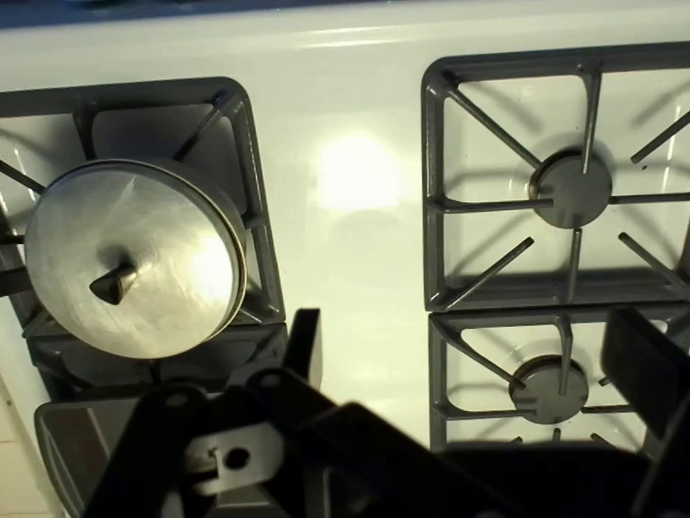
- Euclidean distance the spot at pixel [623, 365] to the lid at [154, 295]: 0.340 m
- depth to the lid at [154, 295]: 0.403 m
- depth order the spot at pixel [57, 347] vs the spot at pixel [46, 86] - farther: The spot at pixel [57, 347]
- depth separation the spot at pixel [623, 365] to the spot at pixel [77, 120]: 0.287 m
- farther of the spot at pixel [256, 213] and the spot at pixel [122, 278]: The spot at pixel [256, 213]
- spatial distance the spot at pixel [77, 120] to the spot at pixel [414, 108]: 0.271 m
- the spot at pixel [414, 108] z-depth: 0.437 m
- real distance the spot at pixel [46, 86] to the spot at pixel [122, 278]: 0.188 m
